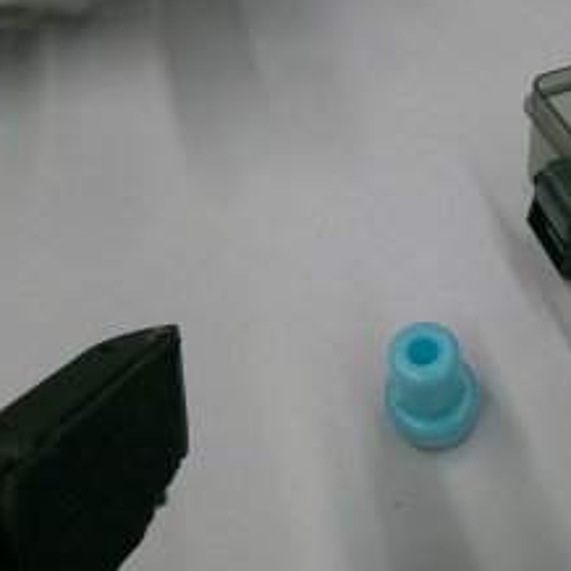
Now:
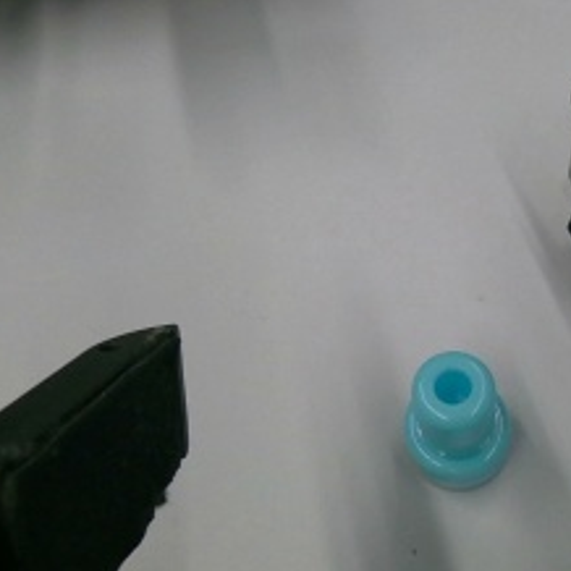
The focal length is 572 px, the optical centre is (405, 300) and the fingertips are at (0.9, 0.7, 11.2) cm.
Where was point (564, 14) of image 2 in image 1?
[521, 34]
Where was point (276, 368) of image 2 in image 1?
[269, 355]
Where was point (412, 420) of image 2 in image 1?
[391, 387]
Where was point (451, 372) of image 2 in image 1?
[421, 339]
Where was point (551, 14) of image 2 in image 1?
[509, 34]
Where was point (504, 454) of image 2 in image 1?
[474, 416]
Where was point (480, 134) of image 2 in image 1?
[448, 142]
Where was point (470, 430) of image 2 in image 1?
[440, 389]
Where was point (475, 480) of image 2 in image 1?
[449, 439]
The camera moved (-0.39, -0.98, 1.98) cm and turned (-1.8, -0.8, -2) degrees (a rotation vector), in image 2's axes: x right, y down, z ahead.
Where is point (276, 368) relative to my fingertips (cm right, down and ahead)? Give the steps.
In image 1: (269, 355)
Lens distortion: small
With the camera's turn undone = (269, 355) rotated by (1.8, 0.8, 2) degrees = (276, 332)
Disparity in y = 332 − 368 = -36 px
Pixels from centre = 332 − 300 = 32 px
Depth = (focal length × move down − pixels from centre × move ahead) / disparity = (572 × (-0.98) − 32 × 1.98) / (-36) = (-560.56 − 63.36) / (-36) = -623.92 / (-36) = 17.3 cm
Right of the camera = (x − centre x) × depth / focal length = (276 − 405) × 17.3 / 572 = -3.9 cm
Down from the camera = (y − centre y) × depth / focal length = (368 − 300) × 17.3 / 572 = 2.1 cm
Offset = (right, down, depth) − fingertips = (-3.9, 2.1, 17.3) − (0.9, 0.7, 11.2) = (-4.8, 1.4, 6.1) cm
If I closed now, would that point be between the fingertips? no
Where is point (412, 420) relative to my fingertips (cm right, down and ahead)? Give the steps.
In image 1: (391, 387)
Lens distortion: small
With the camera's turn undone = (391, 387) rotated by (1.8, 0.8, 2) degrees = (396, 368)
Disparity in y = 368 − 420 = -52 px
Pixels from centre = 368 − 300 = 68 px
Depth = (focal length × move down − pixels from centre × move ahead) / disparity = (572 × (-0.98) − 68 × 1.98) / (-52) = (-560.56 − 134.64) / (-52) = -695.2 / (-52) = 13.4 cm
Right of the camera = (x − centre x) × depth / focal length = (412 − 405) × 13.4 / 572 = 0.2 cm
Down from the camera = (y − centre y) × depth / focal length = (420 − 300) × 13.4 / 572 = 2.8 cm
Offset = (right, down, depth) − fingertips = (0.2, 2.8, 13.4) − (0.9, 0.7, 11.2) = (-0.7, 2.1, 2.2) cm
If I closed now, would that point be between the fingertips? no
